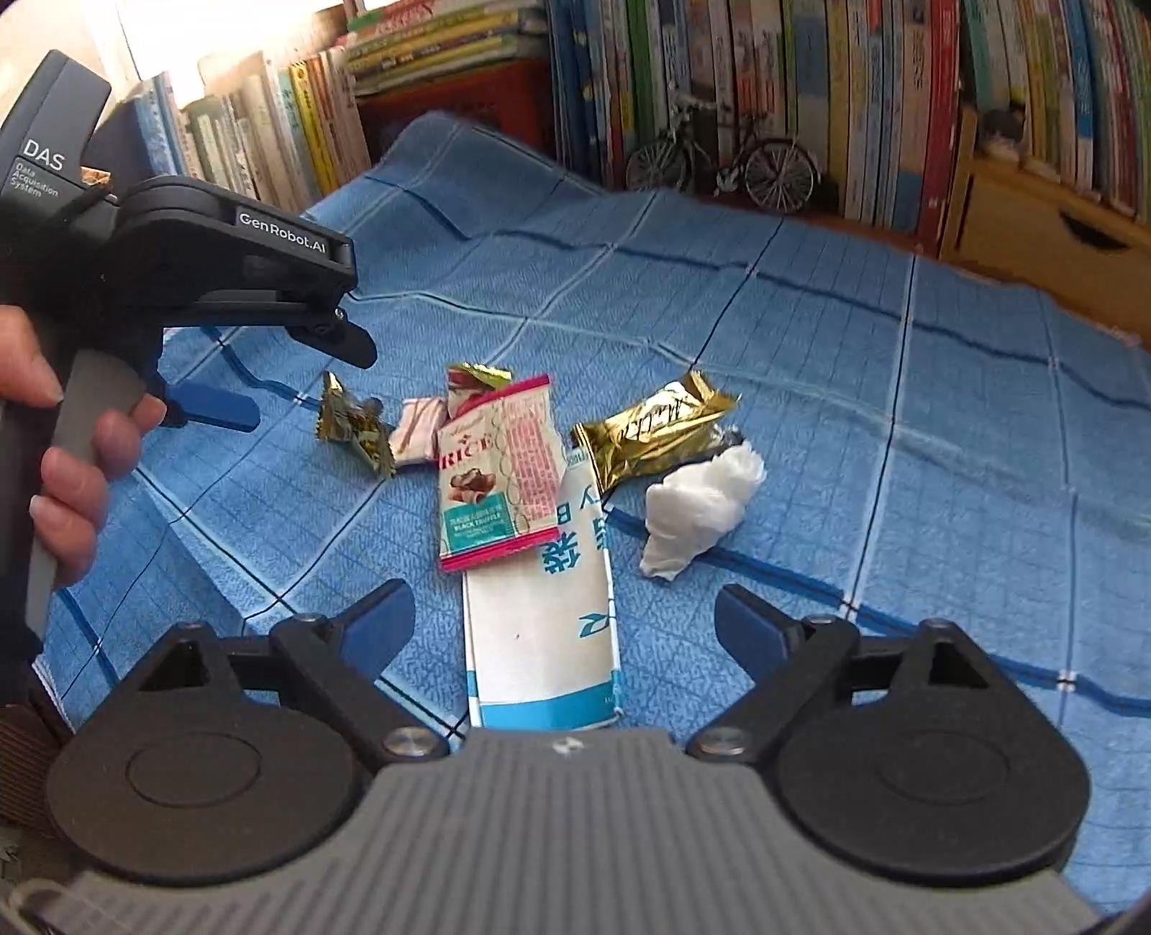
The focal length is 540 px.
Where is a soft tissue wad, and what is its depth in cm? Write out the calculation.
Position in the image: (698, 507)
Endpoints: (643, 547), (758, 453)
Size in the image = sqrt((758 - 643)**2 + (547 - 453)**2) = 149 px
Physical size ~ 5.7 cm
Distance from the camera = focal length * physical size / size in the image = 540 * 5.7 / 149 = 20.7 cm
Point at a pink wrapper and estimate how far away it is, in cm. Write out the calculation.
Position in the image: (499, 468)
Endpoints: (438, 484), (565, 460)
Size in the image = sqrt((565 - 438)**2 + (484 - 460)**2) = 129 px
Physical size ~ 5.6 cm
Distance from the camera = focal length * physical size / size in the image = 540 * 5.6 / 129 = 23.4 cm
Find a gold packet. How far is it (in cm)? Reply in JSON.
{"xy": [654, 427], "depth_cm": 22.5}
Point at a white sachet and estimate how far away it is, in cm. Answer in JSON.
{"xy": [540, 634], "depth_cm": 18.9}
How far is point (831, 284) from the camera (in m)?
0.316
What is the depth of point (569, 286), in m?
0.347
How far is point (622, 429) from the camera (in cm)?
22.8
